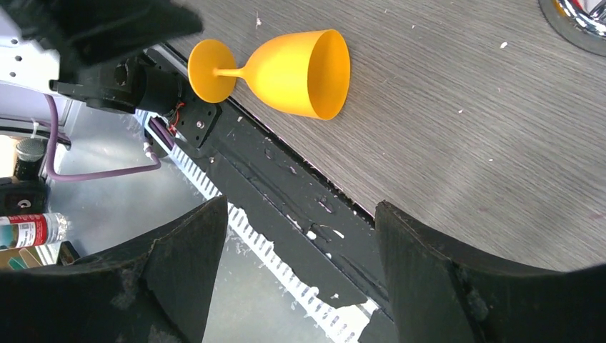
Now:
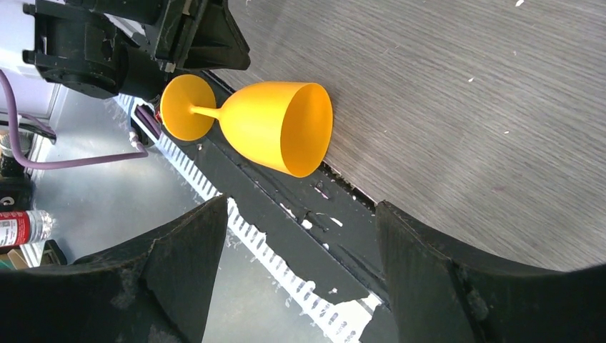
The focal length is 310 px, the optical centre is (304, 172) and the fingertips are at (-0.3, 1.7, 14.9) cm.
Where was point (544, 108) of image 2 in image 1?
[523, 140]
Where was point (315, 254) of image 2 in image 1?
[319, 263]
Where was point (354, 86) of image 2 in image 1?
[357, 110]
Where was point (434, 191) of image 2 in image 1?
[427, 210]
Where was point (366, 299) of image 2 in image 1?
[365, 304]
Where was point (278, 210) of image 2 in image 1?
[285, 221]
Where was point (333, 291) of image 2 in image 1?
[334, 296]
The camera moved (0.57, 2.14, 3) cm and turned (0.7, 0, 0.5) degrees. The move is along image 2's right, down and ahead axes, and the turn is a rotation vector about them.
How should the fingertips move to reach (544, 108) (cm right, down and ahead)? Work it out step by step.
In image 1: (523, 140)
Lens distortion: small
With the camera's turn undone = (523, 140) rotated by (-0.7, 0, -0.5) degrees = (522, 142)
Shift in y = 142 − 108 = 34 px
Pixels from centre = 142 − 172 = -30 px
Depth = (focal length × move down − pixels from centre × move ahead) / shift = (310 × 2.14 − (-30) × 3) / 34 = (663.4 − (-90)) / 34 = 753.4 / 34 = 22.2 cm
Right of the camera ≈ 17.4 cm
Down from the camera ≈ -4.6 cm
From the fingertips = (right, down, depth) − fingertips = (17.4, -4.6, 22.2) − (-0.3, 1.7, 14.9) = (17.7, -6.3, 7.3) cm
Would the fingertips close on that exact spot? no
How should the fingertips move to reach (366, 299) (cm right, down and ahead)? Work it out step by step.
In image 1: (365, 304)
Lens distortion: small
With the camera's turn undone = (365, 304) rotated by (-0.7, 0, -0.5) degrees = (366, 308)
Shift in y = 308 − 299 = 9 px, too small to triangulate
Estimated depth ≈ 28.2 cm
Right of the camera ≈ 5.7 cm
Down from the camera ≈ 11.7 cm
From the fingertips = (right, down, depth) − fingertips = (5.7, 11.7, 28.2) − (-0.3, 1.7, 14.9) = (6.0, 10.0, 13.3) cm
Would the fingertips close on that exact spot? no
